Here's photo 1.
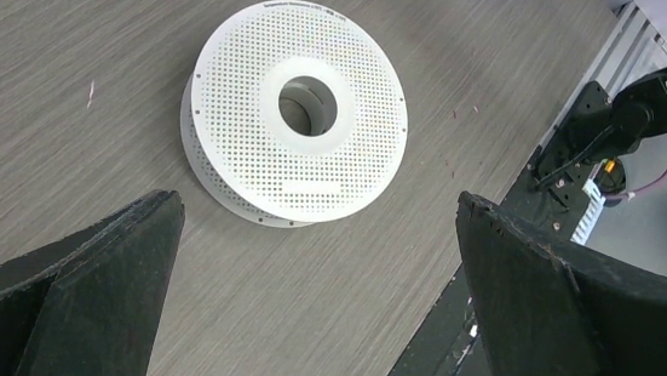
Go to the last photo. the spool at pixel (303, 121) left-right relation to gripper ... left
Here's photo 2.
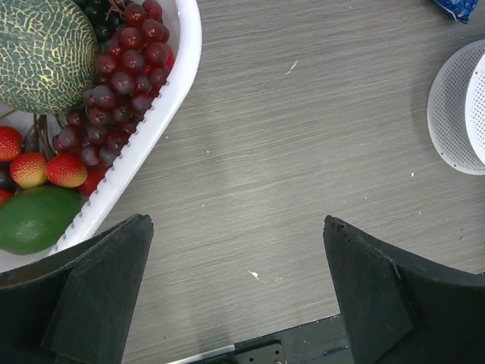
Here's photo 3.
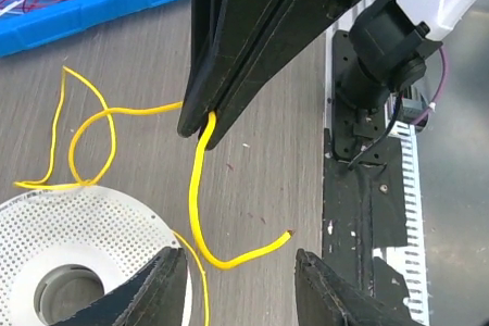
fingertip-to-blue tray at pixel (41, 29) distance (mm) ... 430
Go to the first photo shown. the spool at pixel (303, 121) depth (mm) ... 478
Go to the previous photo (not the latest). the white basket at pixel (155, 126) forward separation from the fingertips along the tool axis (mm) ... 109
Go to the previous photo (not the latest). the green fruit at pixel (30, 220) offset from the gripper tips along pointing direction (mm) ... 74
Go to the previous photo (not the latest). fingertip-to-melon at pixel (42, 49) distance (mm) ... 236
